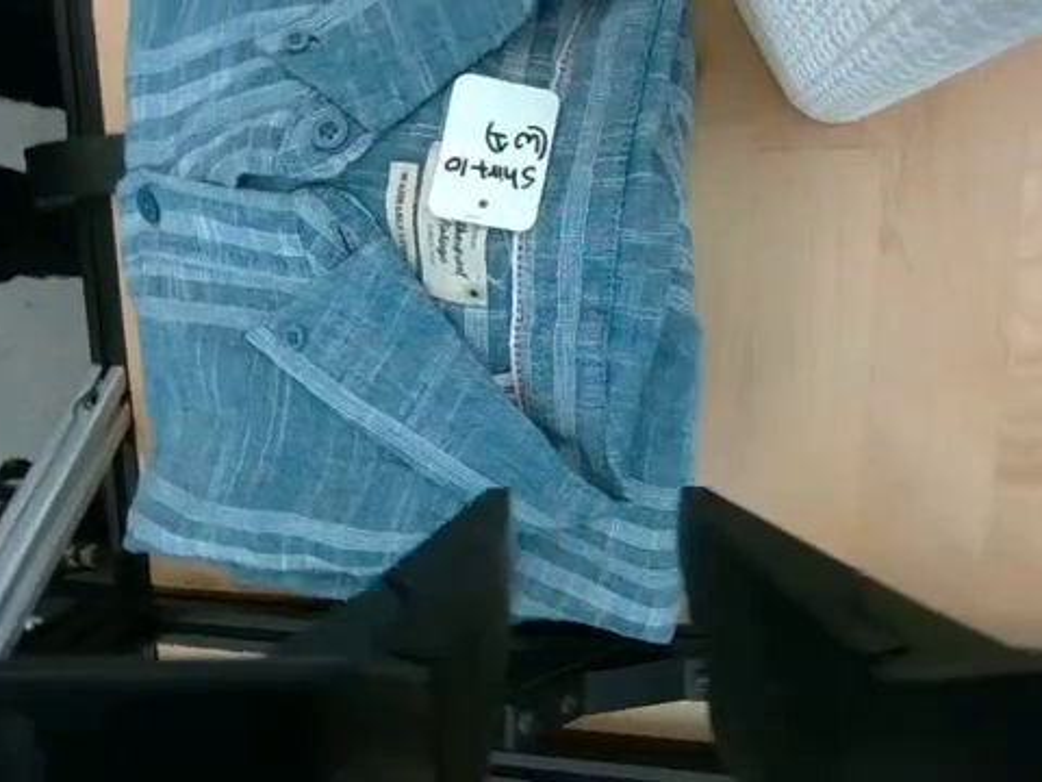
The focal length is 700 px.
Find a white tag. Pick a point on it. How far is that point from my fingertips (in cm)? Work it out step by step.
Where the fingertips would meet: pixel (591, 515), depth ≈ 10.9 cm
White tag: pixel (500, 122), depth ≈ 22.5 cm
Forward = object depth - fingertip depth = 22.5 - 10.9 = 11.6 cm
Right of the fingertips ≈ -1.8 cm
Down from the fingertips ≈ -10.6 cm
Straight-line distance = √(forward² + right² + down²) = √(11.6² + (-1.8)² + (-10.6)²) = 15.8 cm
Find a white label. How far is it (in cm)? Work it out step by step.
Location: (402, 187)
Opposite edges: (402, 164), (402, 255)
Span in pixels = 255 - 164 = 91 px
Real span ≈ 3.0 cm
Distance = focal length × real span / span in pixels = 700 × 3.0 / 91 = 23.1 cm
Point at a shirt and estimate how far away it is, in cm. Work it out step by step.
Location: (354, 400)
Opposite edges: (137, 320), (695, 320)
Span in pixels = 695 - 137 = 558 px
Real span ≈ 20.3 cm
Distance = focal length × real span / span in pixels = 700 × 20.3 / 558 = 25.5 cm
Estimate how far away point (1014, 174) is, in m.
0.26
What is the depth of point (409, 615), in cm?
6.5
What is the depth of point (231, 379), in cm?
25.0
